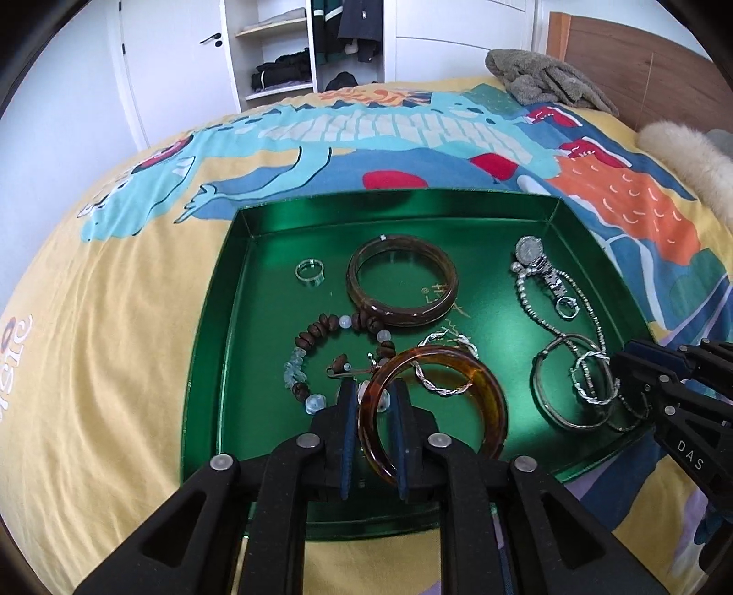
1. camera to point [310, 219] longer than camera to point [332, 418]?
Yes.
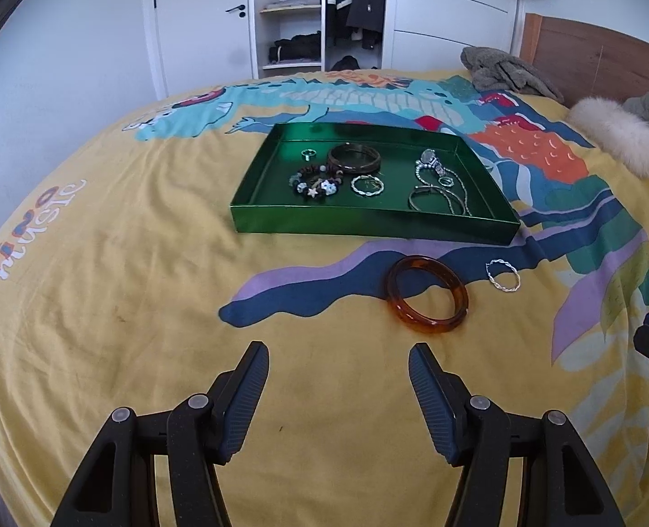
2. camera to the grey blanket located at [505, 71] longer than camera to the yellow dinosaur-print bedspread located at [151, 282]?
Yes.
